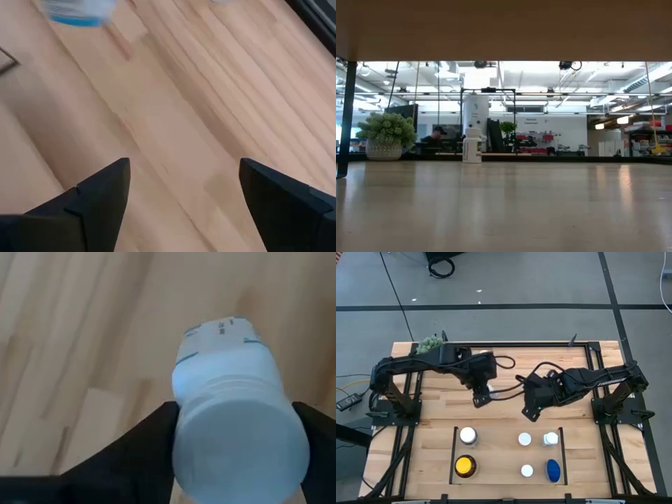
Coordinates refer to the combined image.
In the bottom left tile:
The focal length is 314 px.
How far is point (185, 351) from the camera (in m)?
0.119
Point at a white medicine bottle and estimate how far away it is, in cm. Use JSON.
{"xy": [226, 378], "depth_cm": 9.6}
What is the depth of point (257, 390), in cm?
8.6
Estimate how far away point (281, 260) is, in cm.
37.9
